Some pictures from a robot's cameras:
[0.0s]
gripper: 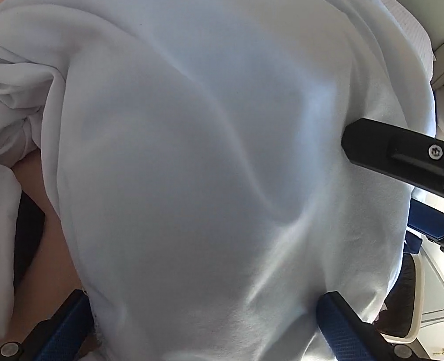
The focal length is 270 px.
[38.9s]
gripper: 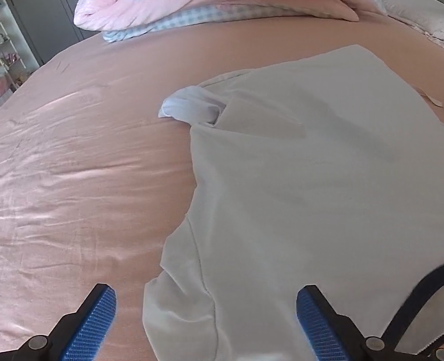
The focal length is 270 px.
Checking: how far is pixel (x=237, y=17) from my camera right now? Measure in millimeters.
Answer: 722 mm
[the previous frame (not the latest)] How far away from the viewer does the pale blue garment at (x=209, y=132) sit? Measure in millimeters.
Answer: 87 mm
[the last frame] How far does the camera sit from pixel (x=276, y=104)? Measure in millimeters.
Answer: 303 mm
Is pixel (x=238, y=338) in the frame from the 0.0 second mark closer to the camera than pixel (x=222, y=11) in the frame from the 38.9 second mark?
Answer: Yes
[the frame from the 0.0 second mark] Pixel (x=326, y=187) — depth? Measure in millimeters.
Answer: 104 mm
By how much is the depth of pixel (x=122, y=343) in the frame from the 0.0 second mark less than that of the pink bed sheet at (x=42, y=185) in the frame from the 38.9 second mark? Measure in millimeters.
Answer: 241 mm
